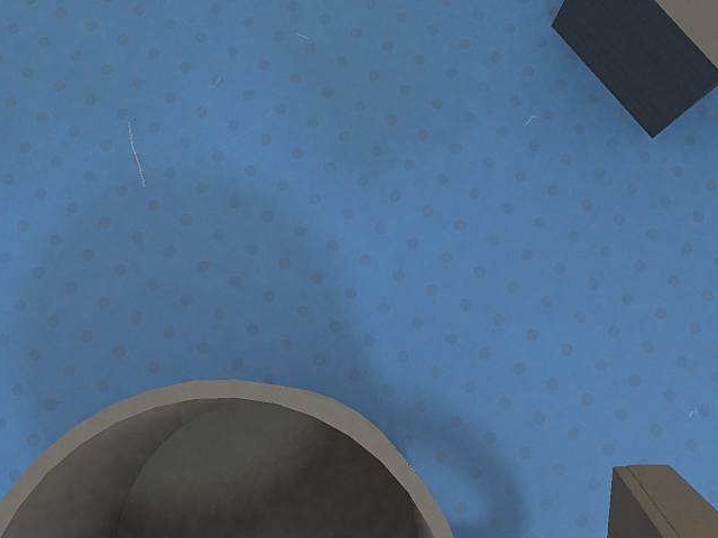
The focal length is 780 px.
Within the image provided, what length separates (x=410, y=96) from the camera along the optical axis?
0.731 ft

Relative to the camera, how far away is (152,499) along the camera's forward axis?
0.200 m

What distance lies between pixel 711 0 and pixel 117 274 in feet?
0.541

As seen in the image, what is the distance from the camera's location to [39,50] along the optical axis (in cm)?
22.4

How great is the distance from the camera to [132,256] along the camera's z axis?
0.215 meters

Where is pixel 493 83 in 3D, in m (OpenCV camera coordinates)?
(0.039, -0.053, 0.224)

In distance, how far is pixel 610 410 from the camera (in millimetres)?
209

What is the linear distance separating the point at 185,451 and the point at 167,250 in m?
0.054

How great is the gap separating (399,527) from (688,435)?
0.081 metres

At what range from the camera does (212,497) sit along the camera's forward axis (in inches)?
7.90

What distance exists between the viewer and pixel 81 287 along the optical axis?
0.700 feet

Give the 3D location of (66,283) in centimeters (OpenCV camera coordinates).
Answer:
(-8.0, 0.4, 21.3)

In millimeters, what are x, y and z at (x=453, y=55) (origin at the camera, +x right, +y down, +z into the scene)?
(27, -62, 225)

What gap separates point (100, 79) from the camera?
0.223 meters

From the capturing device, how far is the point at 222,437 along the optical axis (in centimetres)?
20.3

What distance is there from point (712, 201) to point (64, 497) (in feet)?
0.595

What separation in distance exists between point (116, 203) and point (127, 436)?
83 millimetres

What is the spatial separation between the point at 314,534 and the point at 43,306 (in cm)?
9.5
